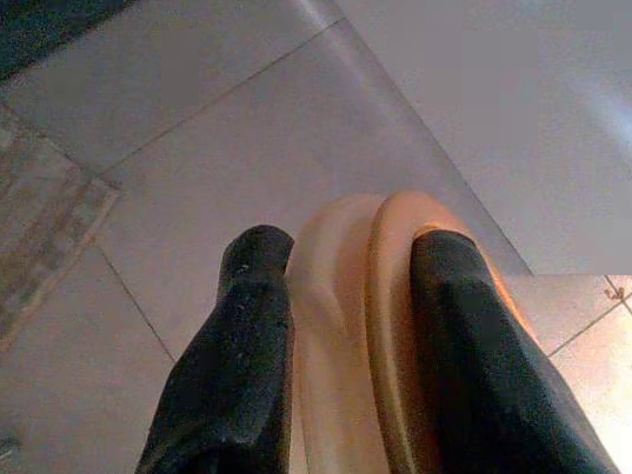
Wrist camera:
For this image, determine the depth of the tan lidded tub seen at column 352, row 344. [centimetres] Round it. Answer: 7 cm
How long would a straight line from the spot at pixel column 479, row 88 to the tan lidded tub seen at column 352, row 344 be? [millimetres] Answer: 512 mm
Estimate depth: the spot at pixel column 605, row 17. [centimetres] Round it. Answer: 33 cm
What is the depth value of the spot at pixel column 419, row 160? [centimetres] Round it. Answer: 71 cm
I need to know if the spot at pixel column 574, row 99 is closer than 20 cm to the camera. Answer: no
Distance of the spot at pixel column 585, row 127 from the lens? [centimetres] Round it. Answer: 42 cm
